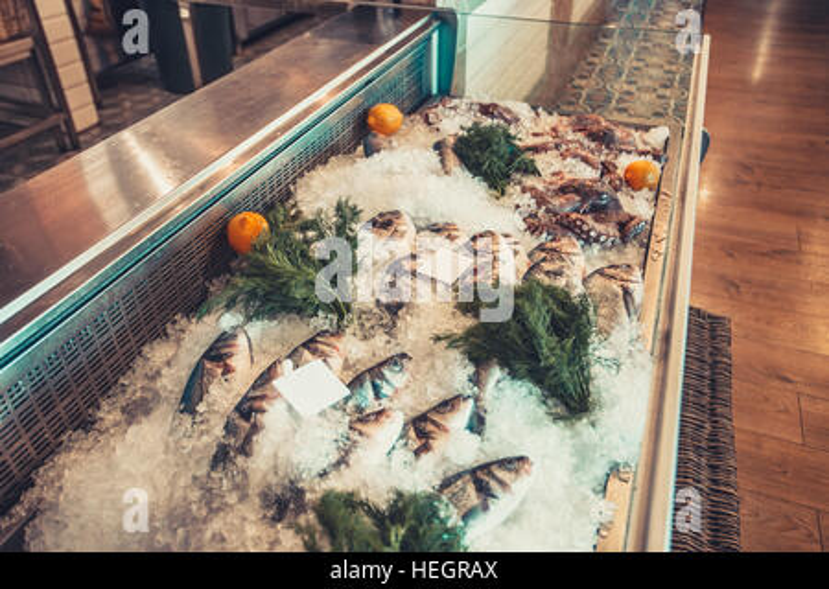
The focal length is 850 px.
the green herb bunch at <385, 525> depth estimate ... 41.8 in
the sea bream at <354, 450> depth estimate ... 46.2 in
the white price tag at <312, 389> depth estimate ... 48.7 in
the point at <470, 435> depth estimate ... 47.9 in
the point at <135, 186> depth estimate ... 54.1 in
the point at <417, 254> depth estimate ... 58.2 in
